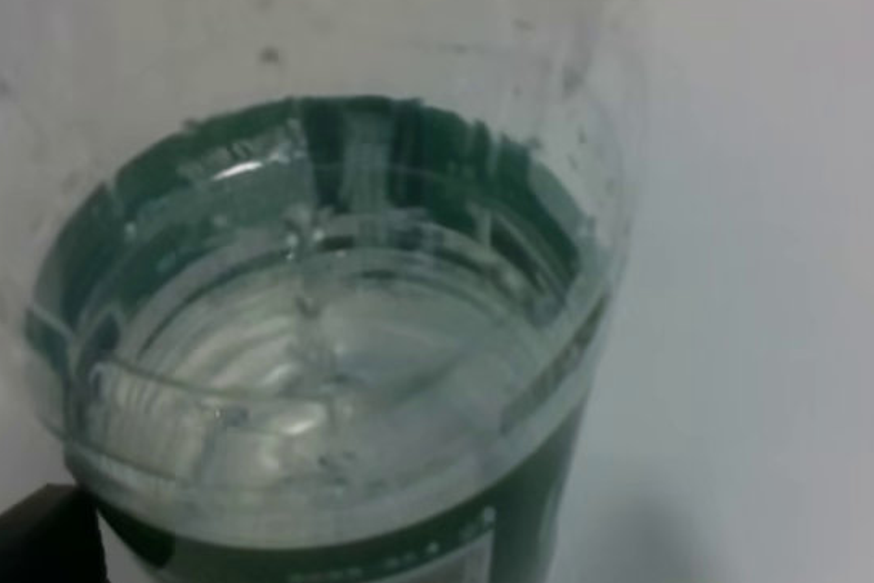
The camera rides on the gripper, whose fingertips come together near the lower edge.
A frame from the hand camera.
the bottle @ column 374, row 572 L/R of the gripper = Left.
